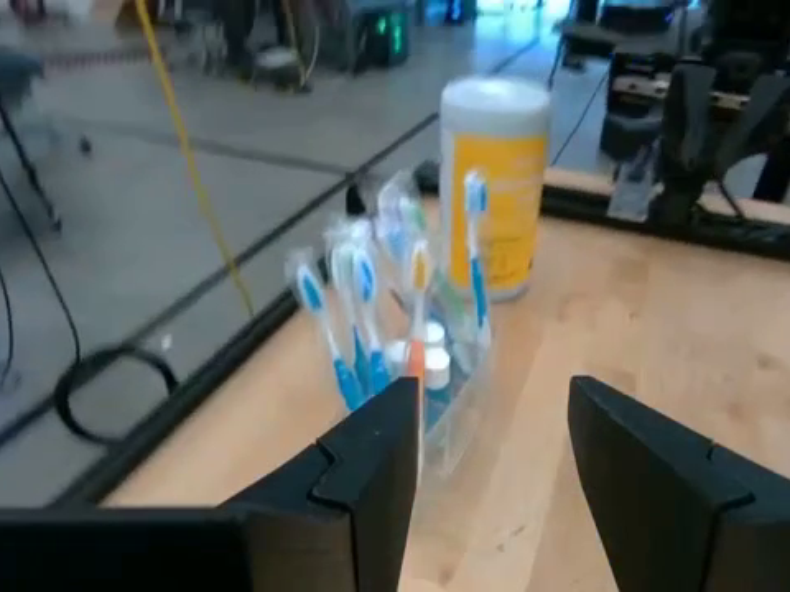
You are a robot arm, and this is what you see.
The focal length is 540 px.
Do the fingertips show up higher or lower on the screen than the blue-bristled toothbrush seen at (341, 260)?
In the picture, the fingertips appear lower than the blue-bristled toothbrush seen at (341, 260).
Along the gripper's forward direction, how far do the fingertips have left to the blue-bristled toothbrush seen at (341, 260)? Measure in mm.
228 mm in the pointing direction.
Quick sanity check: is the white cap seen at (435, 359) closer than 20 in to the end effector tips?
yep
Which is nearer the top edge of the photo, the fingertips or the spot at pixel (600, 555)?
The fingertips are nearer the top of the photo than the spot at pixel (600, 555).
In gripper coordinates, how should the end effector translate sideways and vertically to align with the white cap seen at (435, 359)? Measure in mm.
In gripper coordinates, pointing the fingers straight at the white cap seen at (435, 359) calls for a shift of 16 mm to the left and 109 mm down.
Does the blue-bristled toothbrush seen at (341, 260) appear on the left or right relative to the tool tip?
I'd say left.
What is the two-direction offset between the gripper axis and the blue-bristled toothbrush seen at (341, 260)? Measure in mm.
It's 74 mm to the left and 35 mm down in the gripper's frame.
